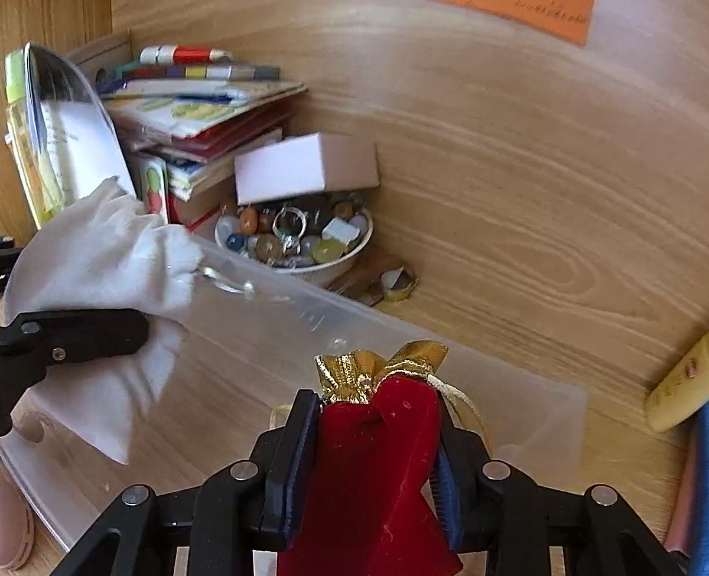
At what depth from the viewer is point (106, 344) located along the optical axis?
0.341 feet

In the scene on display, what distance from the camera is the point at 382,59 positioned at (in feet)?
0.678

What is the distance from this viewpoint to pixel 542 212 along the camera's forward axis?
0.214 meters

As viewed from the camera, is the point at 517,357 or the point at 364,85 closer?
the point at 364,85

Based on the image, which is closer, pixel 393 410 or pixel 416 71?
pixel 393 410

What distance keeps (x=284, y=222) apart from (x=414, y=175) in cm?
9.6

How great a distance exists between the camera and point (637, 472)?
173 mm

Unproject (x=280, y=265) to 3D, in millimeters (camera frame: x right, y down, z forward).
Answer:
(-45, -14, 220)

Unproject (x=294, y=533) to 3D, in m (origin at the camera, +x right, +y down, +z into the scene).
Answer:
(-0.014, 0.053, 0.066)

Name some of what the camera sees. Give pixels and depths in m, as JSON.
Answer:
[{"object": "red pouch", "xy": [371, 499], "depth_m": 0.085}]

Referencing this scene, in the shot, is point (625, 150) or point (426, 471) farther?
point (625, 150)

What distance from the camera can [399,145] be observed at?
0.782ft

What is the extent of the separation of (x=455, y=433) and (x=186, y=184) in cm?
20.4

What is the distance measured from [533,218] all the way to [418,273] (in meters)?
0.103

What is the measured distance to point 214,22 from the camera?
0.236 metres

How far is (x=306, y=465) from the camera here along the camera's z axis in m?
0.086

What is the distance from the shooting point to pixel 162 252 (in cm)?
11.8

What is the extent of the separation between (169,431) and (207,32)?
31.6 cm
